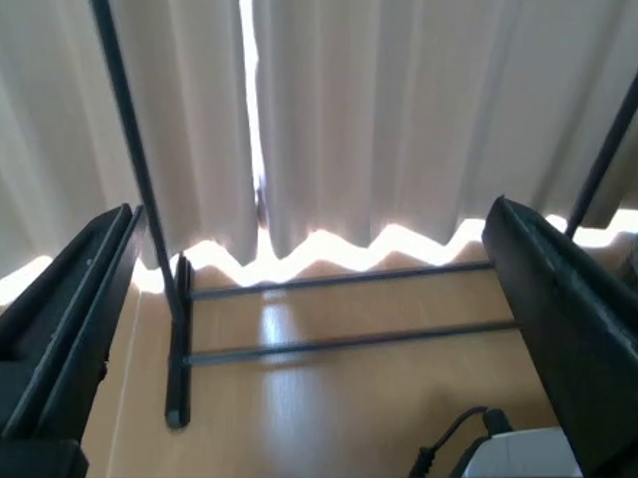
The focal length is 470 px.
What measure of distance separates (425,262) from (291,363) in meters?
0.40

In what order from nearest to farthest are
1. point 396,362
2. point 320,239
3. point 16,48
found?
point 16,48
point 396,362
point 320,239

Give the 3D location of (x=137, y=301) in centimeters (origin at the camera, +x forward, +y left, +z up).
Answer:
(99.7, 39.7, -13.7)

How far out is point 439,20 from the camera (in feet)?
2.60

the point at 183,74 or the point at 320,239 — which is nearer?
the point at 183,74

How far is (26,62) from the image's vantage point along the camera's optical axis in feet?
2.33

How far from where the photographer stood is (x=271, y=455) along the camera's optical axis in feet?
2.55

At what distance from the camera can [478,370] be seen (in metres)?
0.90

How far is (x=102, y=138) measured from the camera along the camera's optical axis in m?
0.84

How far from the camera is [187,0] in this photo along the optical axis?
712 mm

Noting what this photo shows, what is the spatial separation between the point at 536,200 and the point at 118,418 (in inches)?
38.36

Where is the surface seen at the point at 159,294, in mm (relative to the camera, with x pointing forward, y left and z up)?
(1006, 352, -122)

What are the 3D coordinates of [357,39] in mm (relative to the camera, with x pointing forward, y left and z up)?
(784, -62, 330)

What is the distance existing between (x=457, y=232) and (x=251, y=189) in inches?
19.73

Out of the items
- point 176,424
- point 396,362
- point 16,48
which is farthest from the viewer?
point 396,362

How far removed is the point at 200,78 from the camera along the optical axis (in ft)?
2.60

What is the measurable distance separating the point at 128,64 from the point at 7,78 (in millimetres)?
192

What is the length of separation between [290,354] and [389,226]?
384 millimetres

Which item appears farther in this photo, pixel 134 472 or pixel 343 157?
pixel 343 157

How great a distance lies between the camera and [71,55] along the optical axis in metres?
0.74

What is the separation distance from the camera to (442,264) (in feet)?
3.58

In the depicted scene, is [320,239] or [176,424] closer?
[176,424]

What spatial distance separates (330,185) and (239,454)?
1.784 feet
